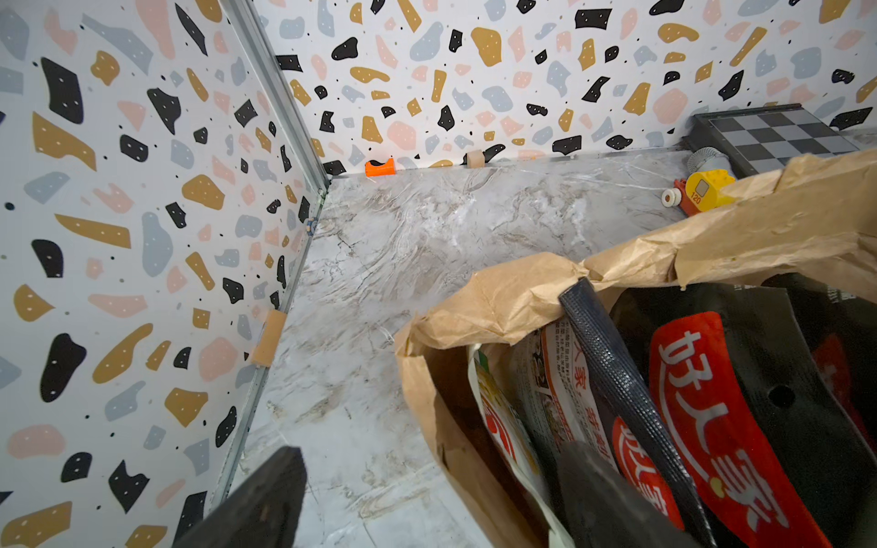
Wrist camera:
Reaching the bag located at [793, 225] means the fingers travel 6.1 in to the right, 2.0 in up and 2.6 in forward.
